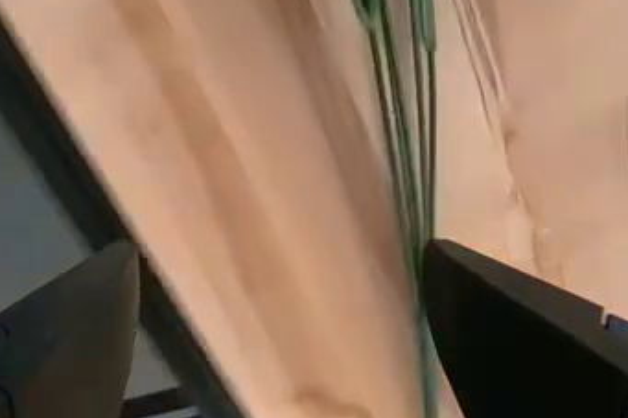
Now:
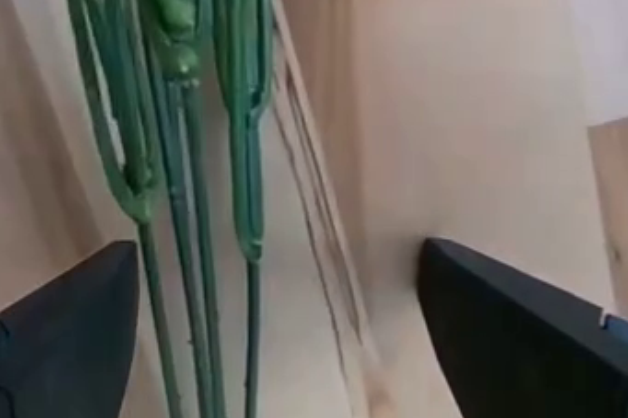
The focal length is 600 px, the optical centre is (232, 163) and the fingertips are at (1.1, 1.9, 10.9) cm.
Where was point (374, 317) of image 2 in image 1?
[510, 77]
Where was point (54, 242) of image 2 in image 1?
[303, 55]
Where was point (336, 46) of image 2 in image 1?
out of view
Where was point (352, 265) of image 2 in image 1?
[490, 49]
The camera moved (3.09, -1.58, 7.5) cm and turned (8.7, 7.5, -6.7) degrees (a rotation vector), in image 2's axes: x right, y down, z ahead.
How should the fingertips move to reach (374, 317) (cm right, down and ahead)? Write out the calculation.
Match in image 1: (510, 77)
Lens distortion: small
With the camera's turn undone = (510, 77) rotated by (-8.7, -7.5, 6.7) degrees = (421, 197)
Parallax in y = 197 − 317 = -120 px
Pixels from centre = 197 − 163 = 34 px
Depth = (focal length × move down − pixels from centre × move ahead) / parallax = (600 × (-1.58) − 34 × 7.5) / (-120) = (-948 − 255) / (-120) = -1203 / (-120) = 10.0 cm
Right of the camera = (x − centre x) × depth / focal length = (374 − 232) × 10.0 / 600 = 2.4 cm
Down from the camera = (y − centre y) × depth / focal length = (317 − 163) × 10.0 / 600 = 2.6 cm
From the fingertips = (right, down, depth) − fingertips = (2.4, 2.6, 10.0) − (1.1, 1.9, 10.9) = (1.3, 0.7, -0.9) cm
Between the fingers? yes
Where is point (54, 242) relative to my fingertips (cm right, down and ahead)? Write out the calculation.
Match in image 1: (303, 55)
Lens distortion: small
With the camera's turn undone = (303, 55) rotated by (-8.7, -7.5, 6.7) degrees = (230, 152)
Parallax in x = 230 − 54 = 176 px
Pixels from centre = 230 − 232 = -2 px
Depth = (focal length × move right − pixels from centre × move ahead) / parallax = (600 × 3.09 − (-2) × 7.5) / 176 = (1854 − (-15)) / 176 = 1869 / 176 = 10.6 cm
Right of the camera = (x − centre x) × depth / focal length = (54 − 232) × 10.6 / 600 = -3.1 cm
Down from the camera = (y − centre y) × depth / focal length = (242 − 163) × 10.6 / 600 = 1.4 cm
From the fingertips = (right, down, depth) − fingertips = (-3.1, 1.4, 10.6) − (1.1, 1.9, 10.9) = (-4.2, -0.5, -0.3) cm
Between the fingers? maybe
